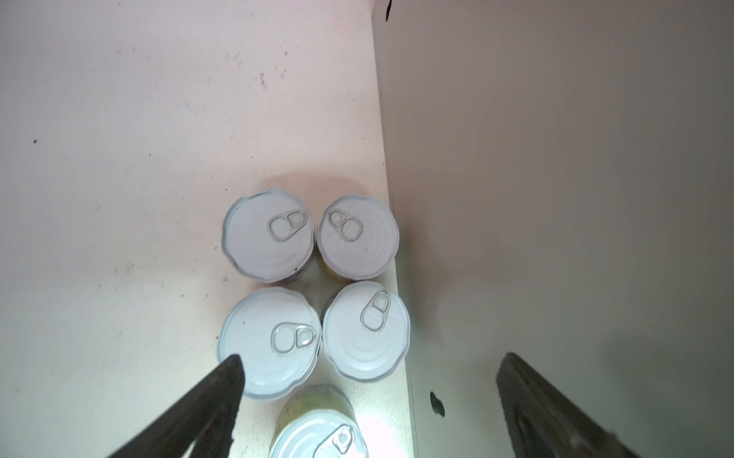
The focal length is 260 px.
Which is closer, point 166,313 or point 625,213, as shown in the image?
point 625,213

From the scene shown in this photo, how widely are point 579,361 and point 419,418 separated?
0.18 m

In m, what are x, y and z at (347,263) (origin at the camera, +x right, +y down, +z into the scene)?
(-0.019, 0.031, 0.224)

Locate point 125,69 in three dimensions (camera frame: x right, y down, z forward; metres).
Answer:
(-0.266, -0.159, 0.281)

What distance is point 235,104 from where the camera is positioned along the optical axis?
29.9 centimetres

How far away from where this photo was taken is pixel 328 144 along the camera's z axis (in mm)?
314

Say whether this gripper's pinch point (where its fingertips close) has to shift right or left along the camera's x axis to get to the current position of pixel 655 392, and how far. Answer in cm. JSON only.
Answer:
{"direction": "right", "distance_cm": 9.1}

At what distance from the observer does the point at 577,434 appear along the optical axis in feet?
0.20

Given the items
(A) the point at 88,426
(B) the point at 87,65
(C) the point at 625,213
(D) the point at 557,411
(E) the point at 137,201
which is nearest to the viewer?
(D) the point at 557,411

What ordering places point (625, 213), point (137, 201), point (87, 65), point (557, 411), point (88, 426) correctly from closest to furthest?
1. point (557, 411)
2. point (625, 213)
3. point (88, 426)
4. point (137, 201)
5. point (87, 65)

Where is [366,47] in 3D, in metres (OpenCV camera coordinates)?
(-0.005, -0.235, 0.365)

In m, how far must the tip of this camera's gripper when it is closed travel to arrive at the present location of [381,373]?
0.13

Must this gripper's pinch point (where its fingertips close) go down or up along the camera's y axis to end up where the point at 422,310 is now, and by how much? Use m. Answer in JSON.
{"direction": "down", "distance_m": 0.022}

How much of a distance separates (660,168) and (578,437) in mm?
77

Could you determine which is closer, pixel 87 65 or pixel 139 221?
pixel 139 221

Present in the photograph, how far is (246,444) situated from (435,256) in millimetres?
226

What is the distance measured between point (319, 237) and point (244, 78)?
0.22 metres

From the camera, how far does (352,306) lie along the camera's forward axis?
0.708 ft

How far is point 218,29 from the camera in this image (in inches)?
12.54

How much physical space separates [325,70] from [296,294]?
27.9 centimetres

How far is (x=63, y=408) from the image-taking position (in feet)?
0.67

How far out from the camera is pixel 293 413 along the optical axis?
0.21m

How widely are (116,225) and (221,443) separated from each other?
256mm

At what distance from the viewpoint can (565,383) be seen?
4.23 inches

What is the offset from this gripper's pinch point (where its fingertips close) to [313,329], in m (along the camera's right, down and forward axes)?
(-0.044, 0.027, 0.111)

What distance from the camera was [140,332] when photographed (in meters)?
0.23

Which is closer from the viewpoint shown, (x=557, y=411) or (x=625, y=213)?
(x=557, y=411)
